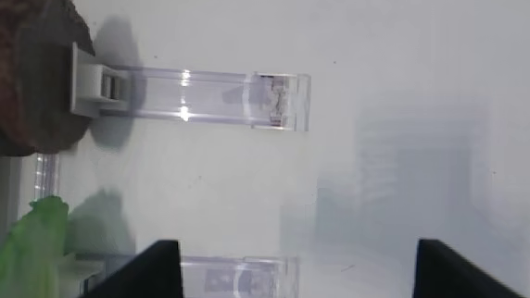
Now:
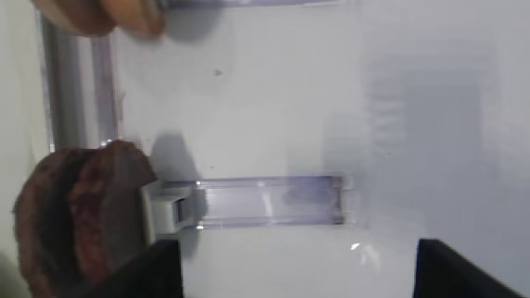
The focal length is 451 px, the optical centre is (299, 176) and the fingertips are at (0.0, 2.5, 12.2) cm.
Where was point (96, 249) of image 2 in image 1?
[6, 65]
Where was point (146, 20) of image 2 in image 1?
out of view
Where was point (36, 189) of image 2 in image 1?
out of view
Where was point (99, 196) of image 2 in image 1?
[19, 17]
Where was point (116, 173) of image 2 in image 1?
[45, 10]
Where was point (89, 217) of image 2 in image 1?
[4, 30]
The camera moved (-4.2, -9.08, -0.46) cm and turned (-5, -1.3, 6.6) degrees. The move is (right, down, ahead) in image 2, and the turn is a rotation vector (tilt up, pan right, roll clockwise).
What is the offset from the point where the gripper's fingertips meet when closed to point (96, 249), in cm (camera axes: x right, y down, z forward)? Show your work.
In image 1: (6, 65)
Lens distortion: small
Without the rotation = (6, 65) rotated by (5, 1.3, -6.6) degrees = (1, 59)
Shift in y = 59 − 249 = -190 px
Pixels from centre = 59 − 176 = -117 px
Depth = (focal length × move down − pixels from centre × move ahead) ÷ shift = (451 × (-9.08) − (-117) × (-0.46)) ÷ (-190) = (-4095.08 − 53.82) ÷ (-190) = -4148.9 ÷ (-190) = 21.8 cm
Right of the camera = (x − centre x) × depth ÷ focal length = (96 − 299) × 21.8 ÷ 451 = -9.8 cm
Down from the camera = (y − centre y) × depth ÷ focal length = (249 − 176) × 21.8 ÷ 451 = 3.5 cm
Offset = (right, down, depth) − fingertips = (-9.8, 3.5, 21.8) − (0.0, 2.5, 12.2) = (-9.8, 1.0, 9.6) cm
Would closing now pinch that exact spot? no
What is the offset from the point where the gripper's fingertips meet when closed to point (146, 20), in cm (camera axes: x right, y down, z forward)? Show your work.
In image 1: out of view, so can't triangulate
Estimated depth ≈ 23.6 cm
Right of the camera = (x − centre x) × depth ÷ focal length = (146 − 299) × 23.6 ÷ 451 = -8.0 cm
Down from the camera = (y − centre y) × depth ÷ focal length = (20 − 176) × 23.6 ÷ 451 = -8.2 cm
Offset = (right, down, depth) − fingertips = (-8.0, -8.2, 23.6) − (0.0, 2.5, 12.2) = (-8.0, -10.7, 11.4) cm
Would closing now pinch that exact spot? no
